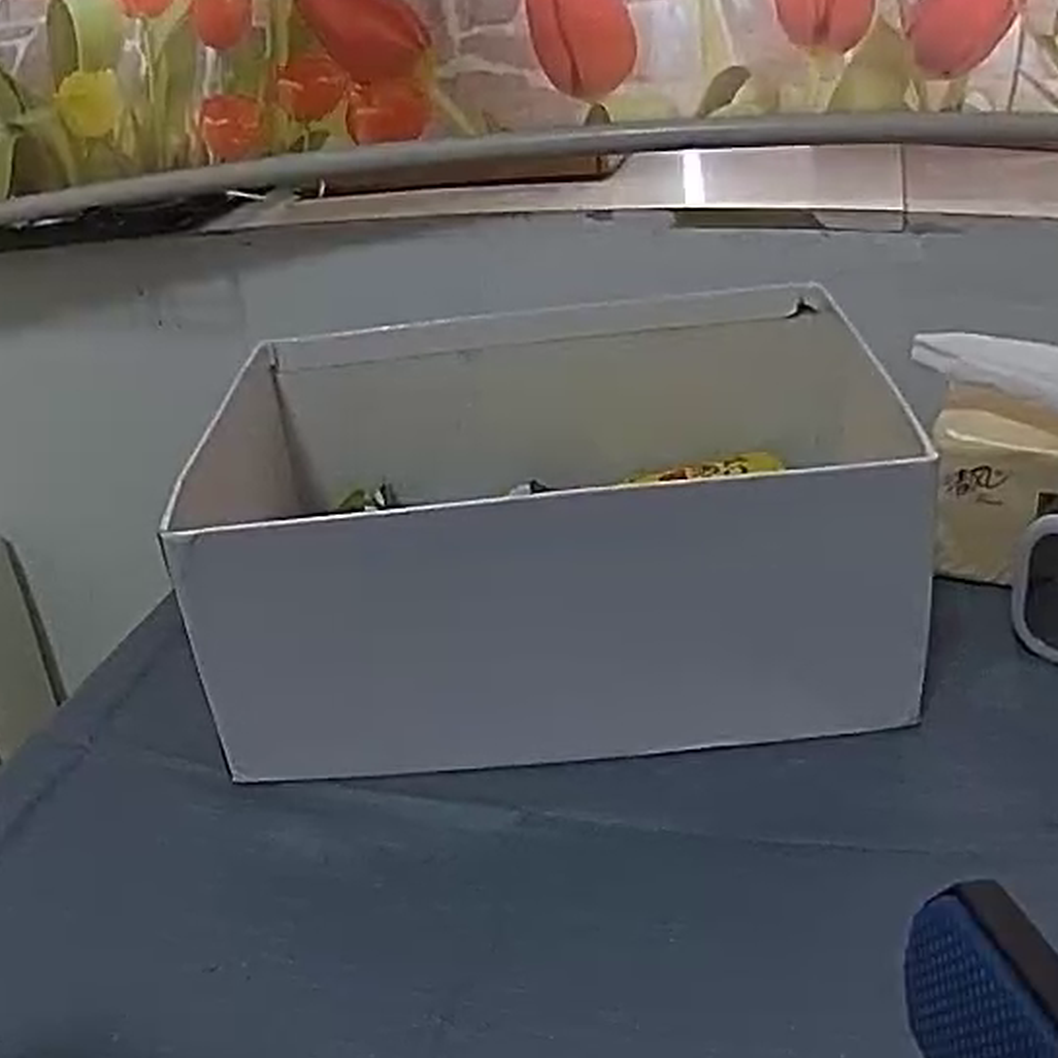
For the white box at (470, 624), is its width over 7 in? yes
Where along the depth axis is the white box at (470, 624), counting from the camera? I need it in inches. Reply in plain English. It's roughly 17.2 in from the lens.
How far into the scene is the tissue box at (1008, 459), counting from the camera? I need it in inches. Reply in plain English. Looks like 19.0 in.
